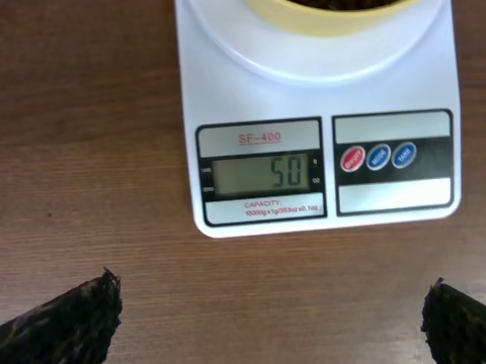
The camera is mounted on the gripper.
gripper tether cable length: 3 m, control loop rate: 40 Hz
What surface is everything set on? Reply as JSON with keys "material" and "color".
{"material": "wood", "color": "brown"}
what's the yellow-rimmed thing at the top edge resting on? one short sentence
It's resting on the scale's round white platform.
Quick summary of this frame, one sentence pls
A white SF-400 digital scale reading 50 sits on a brown wooden surface with a yellow-rimmed bowl on it, and dark gripper tips show at the bottom corners.
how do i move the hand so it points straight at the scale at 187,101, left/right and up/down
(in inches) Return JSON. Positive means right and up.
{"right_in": -1.9, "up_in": 1.3}
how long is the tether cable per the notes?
3 m
